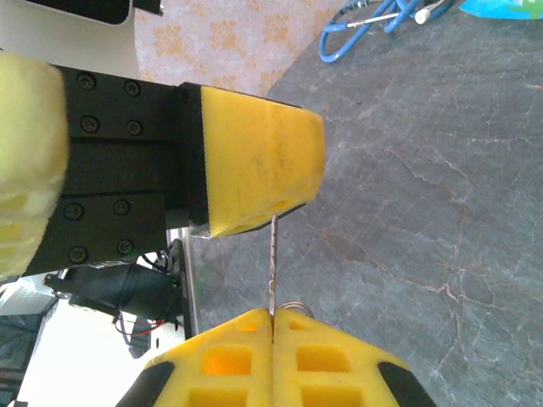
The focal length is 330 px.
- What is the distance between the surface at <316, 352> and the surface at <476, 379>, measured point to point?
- They're about 17.2 cm apart.
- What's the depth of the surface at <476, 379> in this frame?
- Roughly 18.8 cm.
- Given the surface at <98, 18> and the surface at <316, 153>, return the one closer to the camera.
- The surface at <316, 153> is in front.
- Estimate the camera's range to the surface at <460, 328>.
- Depth: 20.5 cm.
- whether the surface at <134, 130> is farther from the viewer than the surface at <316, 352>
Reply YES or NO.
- YES
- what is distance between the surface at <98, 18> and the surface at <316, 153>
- Just about 9.6 cm.
